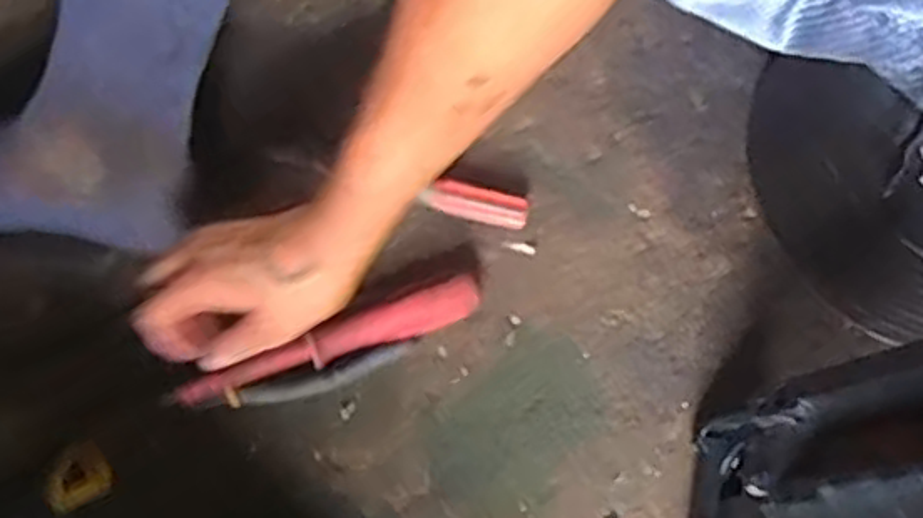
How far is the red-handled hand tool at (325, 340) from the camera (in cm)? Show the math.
Opposite edges: (183, 406), (475, 280)
True span across the view ≈ 20.4 cm
Span in the image = √((475 - 183)² + (406 - 280)²) = 318 px
Focal length ≈ 960 px
Distance = focal length × true span / span in the image = 960 × 20.4 / 318 = 61.6 cm
